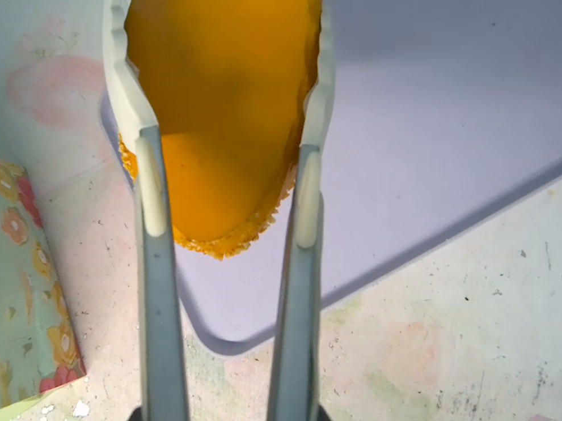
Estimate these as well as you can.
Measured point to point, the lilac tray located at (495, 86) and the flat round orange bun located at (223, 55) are 10.4 inches apart.
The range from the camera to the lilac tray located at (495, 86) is 12.7 inches.
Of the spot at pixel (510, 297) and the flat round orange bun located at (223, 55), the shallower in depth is the flat round orange bun located at (223, 55).
